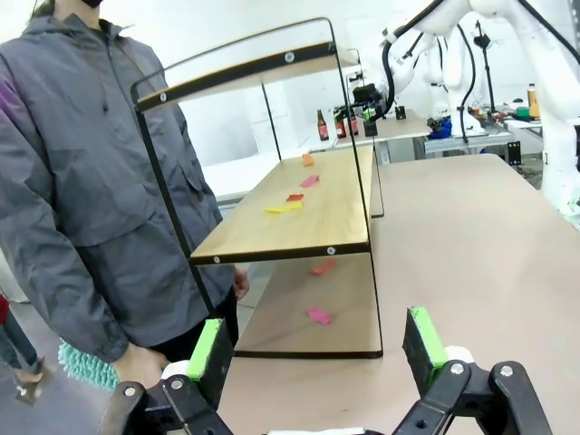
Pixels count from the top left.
The point at (317,334) — depth?
The range from the camera to the point at (317,334) is 432 mm.
The point at (104,233) — depth?
The range from the camera to the point at (104,233) is 446 mm.
The point at (380,265) — depth?
The range from the camera to the point at (380,265) is 544 mm.
